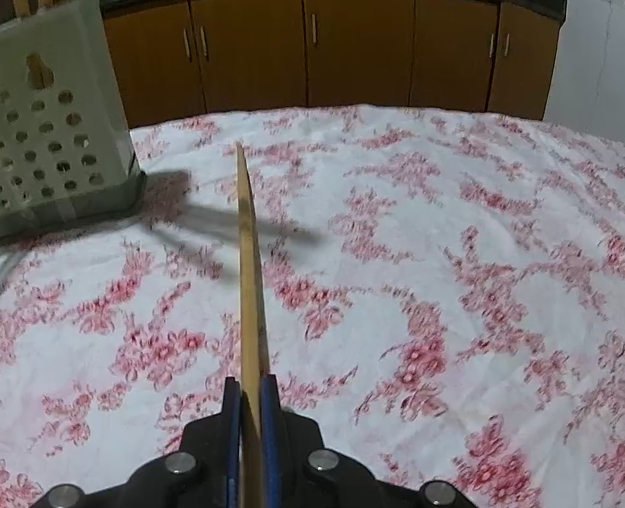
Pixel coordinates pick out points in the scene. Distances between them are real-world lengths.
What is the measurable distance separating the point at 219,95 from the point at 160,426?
1336mm

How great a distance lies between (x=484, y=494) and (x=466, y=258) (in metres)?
0.126

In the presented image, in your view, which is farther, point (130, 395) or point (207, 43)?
point (207, 43)

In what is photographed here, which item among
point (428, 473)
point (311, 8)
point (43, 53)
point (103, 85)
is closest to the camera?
point (428, 473)

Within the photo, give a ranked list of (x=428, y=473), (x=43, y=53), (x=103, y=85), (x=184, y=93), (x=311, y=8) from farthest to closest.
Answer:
(x=184, y=93)
(x=311, y=8)
(x=103, y=85)
(x=43, y=53)
(x=428, y=473)

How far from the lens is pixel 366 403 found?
0.136 metres

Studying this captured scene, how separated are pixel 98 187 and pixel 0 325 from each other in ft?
0.337

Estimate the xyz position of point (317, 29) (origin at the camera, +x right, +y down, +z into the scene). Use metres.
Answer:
(0.048, -0.786, 1.157)

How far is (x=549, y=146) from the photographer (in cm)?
34.3

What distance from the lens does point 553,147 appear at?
1.123 feet

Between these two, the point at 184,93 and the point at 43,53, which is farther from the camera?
the point at 184,93

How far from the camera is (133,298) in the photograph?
0.170 meters

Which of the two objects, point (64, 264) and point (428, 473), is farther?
point (64, 264)

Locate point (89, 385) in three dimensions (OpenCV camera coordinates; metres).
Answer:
(-0.094, 0.055, 0.133)

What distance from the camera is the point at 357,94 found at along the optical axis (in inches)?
53.29

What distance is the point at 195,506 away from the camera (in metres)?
0.057

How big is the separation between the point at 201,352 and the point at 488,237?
177 mm

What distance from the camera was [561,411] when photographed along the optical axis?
0.426ft

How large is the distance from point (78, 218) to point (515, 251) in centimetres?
27.6

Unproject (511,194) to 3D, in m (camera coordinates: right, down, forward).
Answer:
(0.151, -0.047, 0.256)

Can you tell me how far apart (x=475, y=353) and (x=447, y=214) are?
104 mm

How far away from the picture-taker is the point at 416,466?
0.117 meters

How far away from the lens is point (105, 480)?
0.342 ft
